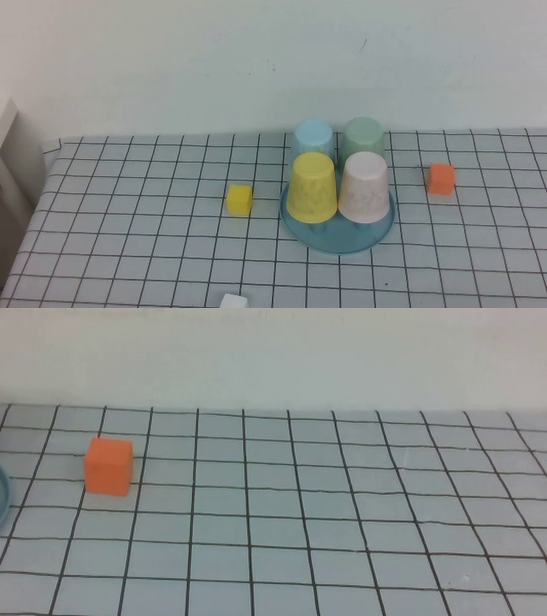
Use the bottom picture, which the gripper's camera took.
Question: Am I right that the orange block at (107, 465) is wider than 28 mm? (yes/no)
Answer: yes

